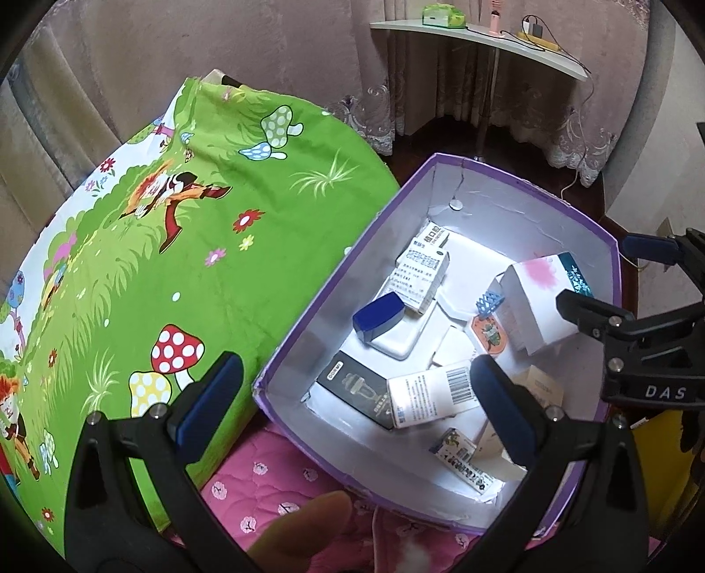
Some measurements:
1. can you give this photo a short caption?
a gripper hovers over an open bin of small boxes and odds and ends next to bright bedding.
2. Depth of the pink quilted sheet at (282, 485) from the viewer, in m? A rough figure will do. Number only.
0.17
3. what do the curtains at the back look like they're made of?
fabric, with some lacy trim
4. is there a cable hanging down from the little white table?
yes, a thin one
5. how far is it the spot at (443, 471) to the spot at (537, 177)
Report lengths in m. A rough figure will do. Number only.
1.45
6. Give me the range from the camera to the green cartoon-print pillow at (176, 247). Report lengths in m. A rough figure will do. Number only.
0.26
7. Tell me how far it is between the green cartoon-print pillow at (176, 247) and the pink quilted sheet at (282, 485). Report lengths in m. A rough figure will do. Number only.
0.26
